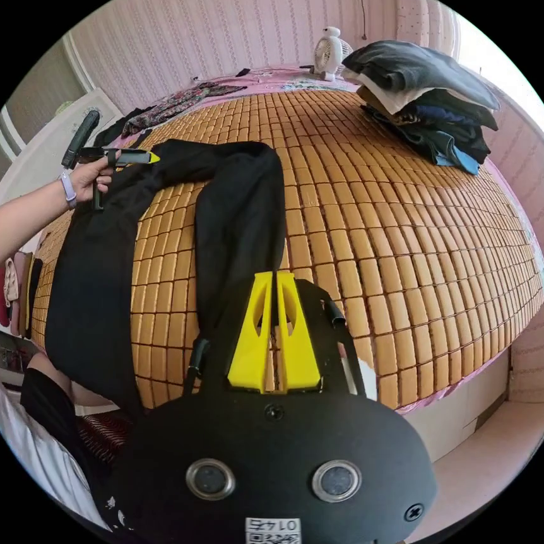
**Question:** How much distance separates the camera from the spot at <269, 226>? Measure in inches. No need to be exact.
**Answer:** About 8 in.

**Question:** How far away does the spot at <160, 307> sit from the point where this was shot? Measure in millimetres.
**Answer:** About 173 mm.

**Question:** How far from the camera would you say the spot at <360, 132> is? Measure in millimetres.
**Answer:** About 254 mm.

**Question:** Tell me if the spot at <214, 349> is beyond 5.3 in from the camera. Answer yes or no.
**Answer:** No.

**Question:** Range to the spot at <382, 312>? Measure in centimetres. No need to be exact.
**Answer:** About 14 cm.

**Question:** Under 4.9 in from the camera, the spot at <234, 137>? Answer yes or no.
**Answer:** No.

